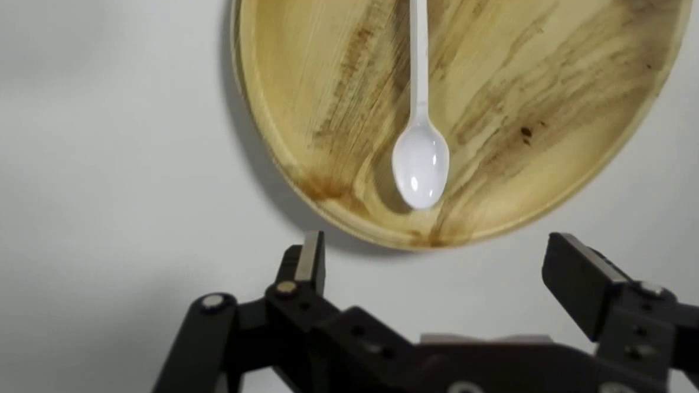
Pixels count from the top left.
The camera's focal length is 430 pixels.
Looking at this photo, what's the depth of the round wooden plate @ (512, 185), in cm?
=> 30.8
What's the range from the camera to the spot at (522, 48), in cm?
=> 27.3
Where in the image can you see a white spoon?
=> (420, 161)
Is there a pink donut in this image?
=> No
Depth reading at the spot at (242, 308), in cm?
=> 11.5
